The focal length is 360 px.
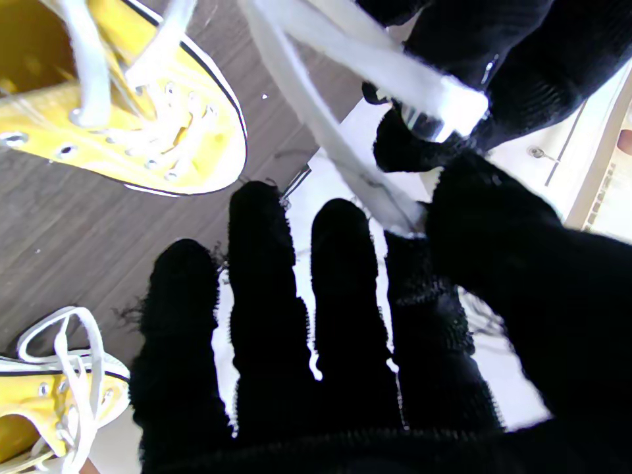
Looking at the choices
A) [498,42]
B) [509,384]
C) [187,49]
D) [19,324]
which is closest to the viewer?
[498,42]

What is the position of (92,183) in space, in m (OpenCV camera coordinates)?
(-0.139, -0.033, 0.231)

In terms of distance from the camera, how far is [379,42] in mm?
82

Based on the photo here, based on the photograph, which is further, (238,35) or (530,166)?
(530,166)

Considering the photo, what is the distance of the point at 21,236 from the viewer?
0.208 m

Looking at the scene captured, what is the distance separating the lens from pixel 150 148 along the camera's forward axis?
0.580ft

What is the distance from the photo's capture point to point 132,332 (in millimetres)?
405

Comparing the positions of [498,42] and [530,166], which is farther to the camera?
[530,166]

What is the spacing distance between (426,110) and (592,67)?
0.041 metres

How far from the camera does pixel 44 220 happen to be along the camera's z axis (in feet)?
0.708

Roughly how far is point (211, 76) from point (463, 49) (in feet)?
0.480

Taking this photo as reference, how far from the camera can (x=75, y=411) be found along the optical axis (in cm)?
25.3

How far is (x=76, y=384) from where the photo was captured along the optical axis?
0.264m

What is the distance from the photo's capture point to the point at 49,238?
0.749 ft

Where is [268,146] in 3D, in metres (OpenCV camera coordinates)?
(-0.054, -0.104, 0.417)

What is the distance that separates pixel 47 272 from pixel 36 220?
4.8 centimetres

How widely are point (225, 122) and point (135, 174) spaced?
60mm

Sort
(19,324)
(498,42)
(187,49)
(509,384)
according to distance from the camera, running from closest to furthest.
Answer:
1. (498,42)
2. (187,49)
3. (19,324)
4. (509,384)

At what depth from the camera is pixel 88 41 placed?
10.3 cm

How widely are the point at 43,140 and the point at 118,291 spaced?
0.234 meters

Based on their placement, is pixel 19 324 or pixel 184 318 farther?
pixel 19 324

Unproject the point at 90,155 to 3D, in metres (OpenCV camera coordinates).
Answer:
(-0.094, -0.034, 0.155)

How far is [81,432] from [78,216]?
0.480 ft
